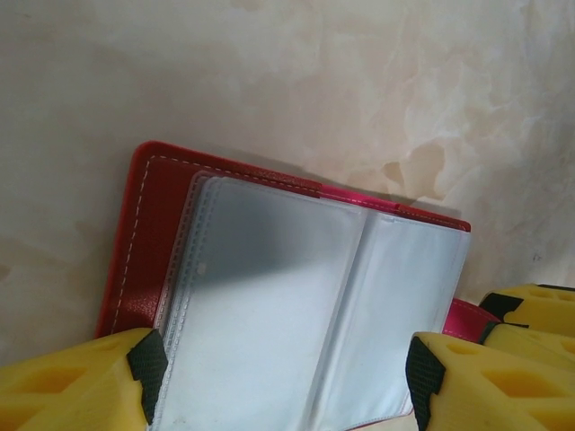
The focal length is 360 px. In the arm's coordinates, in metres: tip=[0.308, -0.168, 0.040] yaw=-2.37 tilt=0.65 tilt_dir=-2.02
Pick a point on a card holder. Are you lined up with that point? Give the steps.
Card holder: at (266, 264)
Where the gripper would land, going straight down: (250, 318)
Offset right in the picture ≈ 0.005 m
Offset up in the picture ≈ 0.017 m
Picture right, in the arm's axes = (cos(yaw), sin(yaw)) = (cos(-2.37), sin(-2.37)) = (-0.717, -0.697)
Picture up, in the arm's axes = (-sin(yaw), cos(yaw)) = (0.697, -0.717)
Move = offset right × picture right + offset up × picture up = 0.005 × (-0.717, -0.697) + 0.017 × (0.697, -0.717) = (0.008, -0.016) m
New position = tip + move = (0.308, -0.168) + (0.008, -0.016) = (0.316, -0.184) m
Distance to move = √(0.008² + (-0.016)²) = 0.018 m
Lined up (within 0.02 m)? 0.018 < 0.02, so yes
